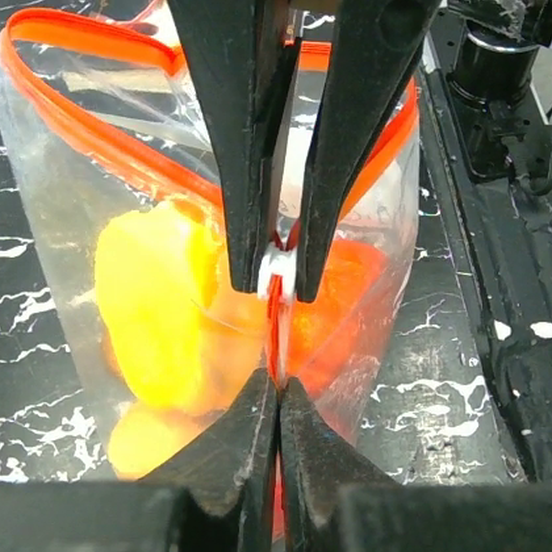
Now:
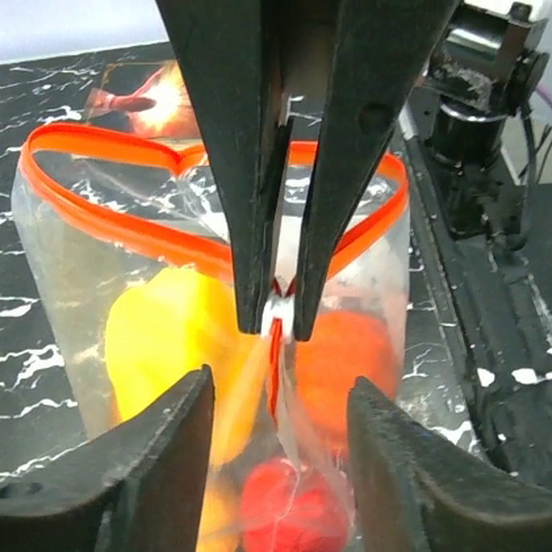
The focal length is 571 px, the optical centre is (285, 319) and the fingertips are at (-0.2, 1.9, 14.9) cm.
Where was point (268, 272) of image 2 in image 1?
[266, 220]
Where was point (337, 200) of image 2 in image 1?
[349, 131]
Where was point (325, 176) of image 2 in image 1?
[336, 100]
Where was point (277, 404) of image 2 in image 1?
[278, 367]
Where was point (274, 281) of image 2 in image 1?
[273, 232]
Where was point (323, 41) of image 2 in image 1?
out of view
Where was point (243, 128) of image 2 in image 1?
[233, 33]
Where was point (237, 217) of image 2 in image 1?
[228, 152]
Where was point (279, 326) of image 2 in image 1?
[278, 284]
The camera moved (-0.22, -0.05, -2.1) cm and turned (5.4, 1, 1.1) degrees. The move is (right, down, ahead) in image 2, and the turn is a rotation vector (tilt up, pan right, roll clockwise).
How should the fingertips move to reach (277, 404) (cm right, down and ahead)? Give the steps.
Match in image 1: (278, 367)
Lens distortion: too large to triangulate
Depth by eye: about 18.2 cm
Right of the camera = (x - centre x) * depth / focal length = (277 - 285) * 18.2 / 571 = -0.3 cm
Down from the camera = (y - centre y) * depth / focal length = (404 - 319) * 18.2 / 571 = 2.7 cm
From the fingertips = (right, down, depth) - fingertips = (-0.3, 2.7, 18.2) - (-0.2, 1.9, 14.9) = (-0.1, 0.8, 3.3) cm
Is that point where the fingertips would close? no
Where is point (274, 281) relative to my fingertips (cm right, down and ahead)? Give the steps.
Match in image 1: (273, 232)
Lens distortion: too large to triangulate
Depth by eye: about 17.4 cm
Right of the camera = (x - centre x) * depth / focal length = (274 - 285) * 17.4 / 571 = -0.3 cm
Down from the camera = (y - centre y) * depth / focal length = (281 - 319) * 17.4 / 571 = -1.2 cm
From the fingertips = (right, down, depth) - fingertips = (-0.3, -1.2, 17.4) - (-0.2, 1.9, 14.9) = (-0.1, -3.1, 2.5) cm
Is that point where the fingertips would close? no
